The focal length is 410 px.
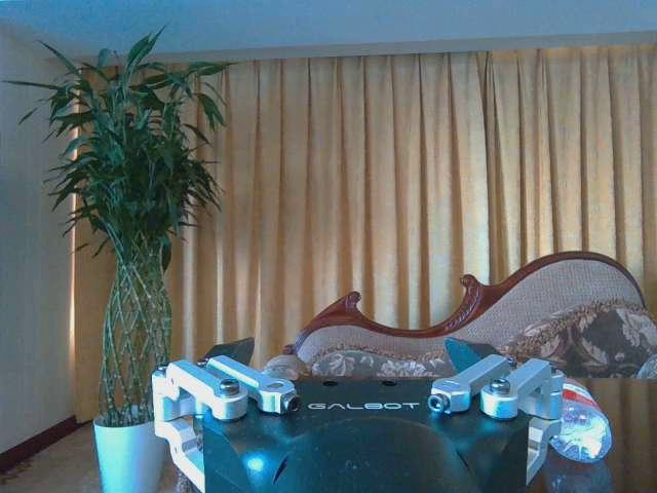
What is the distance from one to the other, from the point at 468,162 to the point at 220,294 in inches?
68.78

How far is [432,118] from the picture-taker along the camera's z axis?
2.512m

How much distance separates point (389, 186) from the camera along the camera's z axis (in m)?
2.511

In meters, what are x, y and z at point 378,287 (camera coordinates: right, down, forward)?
(0.294, 0.218, 2.492)

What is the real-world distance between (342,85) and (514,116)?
109.5cm

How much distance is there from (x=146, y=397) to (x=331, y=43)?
2.147 metres

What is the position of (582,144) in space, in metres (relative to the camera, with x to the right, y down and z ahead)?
(1.561, -0.665, 2.486)

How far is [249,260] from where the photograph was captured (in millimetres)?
2557

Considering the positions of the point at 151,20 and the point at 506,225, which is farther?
the point at 506,225

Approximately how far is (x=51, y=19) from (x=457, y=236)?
2.468m

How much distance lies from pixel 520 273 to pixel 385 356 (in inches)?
31.55

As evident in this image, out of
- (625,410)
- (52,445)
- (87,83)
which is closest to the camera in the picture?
(625,410)

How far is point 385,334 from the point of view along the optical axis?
6.367 feet

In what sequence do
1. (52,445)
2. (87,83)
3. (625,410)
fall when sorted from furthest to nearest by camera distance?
(52,445) > (87,83) > (625,410)

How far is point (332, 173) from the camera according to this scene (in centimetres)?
254.1

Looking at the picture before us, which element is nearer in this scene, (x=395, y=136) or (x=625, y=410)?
(x=625, y=410)

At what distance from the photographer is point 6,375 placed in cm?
209.0

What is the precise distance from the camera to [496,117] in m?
2.509

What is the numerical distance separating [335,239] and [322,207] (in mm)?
214

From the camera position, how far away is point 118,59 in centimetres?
231.4

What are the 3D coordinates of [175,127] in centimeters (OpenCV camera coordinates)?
(-79.3, -63.1, 205.2)

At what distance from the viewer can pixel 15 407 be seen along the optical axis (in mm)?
2144

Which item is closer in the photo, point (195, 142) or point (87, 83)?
point (87, 83)
